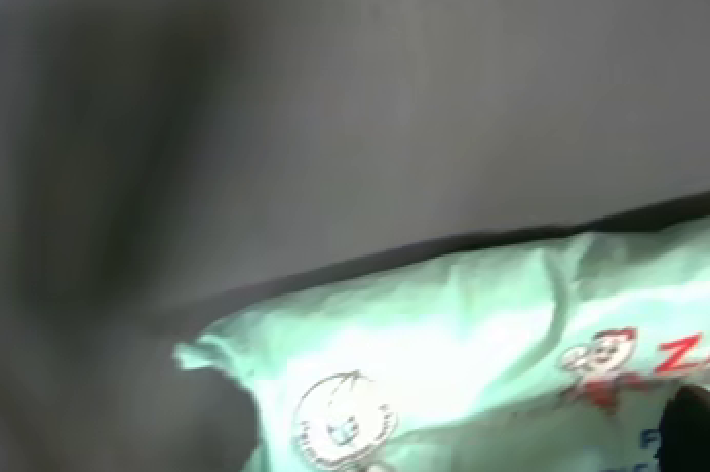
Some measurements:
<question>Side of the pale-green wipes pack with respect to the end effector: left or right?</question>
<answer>right</answer>
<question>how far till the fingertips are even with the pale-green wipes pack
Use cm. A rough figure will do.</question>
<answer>2 centimeters</answer>
